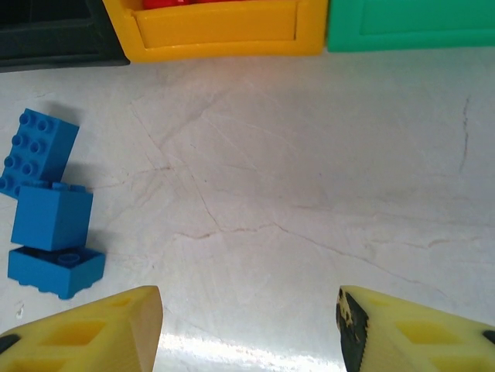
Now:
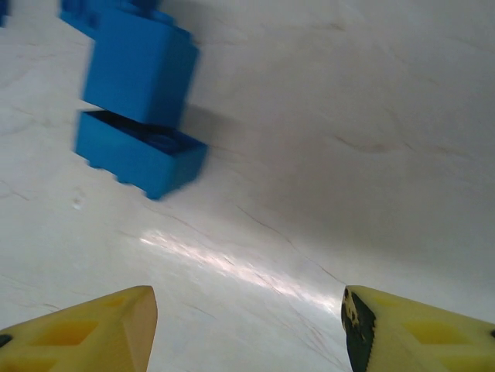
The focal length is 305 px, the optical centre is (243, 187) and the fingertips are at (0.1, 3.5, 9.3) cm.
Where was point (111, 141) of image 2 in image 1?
[31, 266]
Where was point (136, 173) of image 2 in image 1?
[51, 284]
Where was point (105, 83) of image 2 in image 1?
[25, 229]
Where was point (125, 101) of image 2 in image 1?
[39, 239]
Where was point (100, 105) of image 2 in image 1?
[24, 244]
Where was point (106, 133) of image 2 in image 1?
[27, 262]
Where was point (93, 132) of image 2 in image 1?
[18, 262]
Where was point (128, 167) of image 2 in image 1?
[45, 281]
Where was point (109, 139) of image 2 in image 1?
[30, 265]
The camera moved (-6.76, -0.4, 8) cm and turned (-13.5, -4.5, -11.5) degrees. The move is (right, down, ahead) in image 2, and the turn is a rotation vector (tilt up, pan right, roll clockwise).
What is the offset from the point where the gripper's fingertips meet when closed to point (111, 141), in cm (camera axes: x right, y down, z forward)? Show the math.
In image 1: (31, 266)
Lens distortion: small
Corrected for the turn = (31, 266) rotated by (13.5, 4.5, 11.5) degrees = (64, 153)
Parallax in x = 64 − 111 = -47 px
Pixels from centre = 64 − 243 = -179 px
Depth = (focal length × move right − pixels from centre × move ahead) ÷ parallax = (305 × (-6.76) − (-179) × 8) ÷ (-47) = (-2061.8 − (-1432)) ÷ (-47) = -629.8 ÷ (-47) = 13.4 cm
Right of the camera = (x − centre x) × depth ÷ focal length = (111 − 243) × 13.4 ÷ 305 = -5.8 cm
Down from the camera = (y − centre y) × depth ÷ focal length = (141 − 187) × 13.4 ÷ 305 = -2.0 cm
Offset = (right, down, depth) − fingertips = (-5.8, -2.0, 13.4) − (0.1, 3.5, 9.3) = (-5.9, -5.5, 4.1) cm
Between the fingers? no
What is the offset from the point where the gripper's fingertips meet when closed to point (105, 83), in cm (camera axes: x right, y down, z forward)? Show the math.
In image 1: (25, 229)
Lens distortion: too large to triangulate
Estimated depth ≈ 12.3 cm
Right of the camera = (x − centre x) × depth ÷ focal length = (105 − 243) × 12.3 ÷ 305 = -5.6 cm
Down from the camera = (y − centre y) × depth ÷ focal length = (83 − 187) × 12.3 ÷ 305 = -4.2 cm
Offset = (right, down, depth) − fingertips = (-5.6, -4.2, 12.3) − (0.1, 3.5, 9.3) = (-5.7, -7.7, 3.0) cm
Between the fingers? no
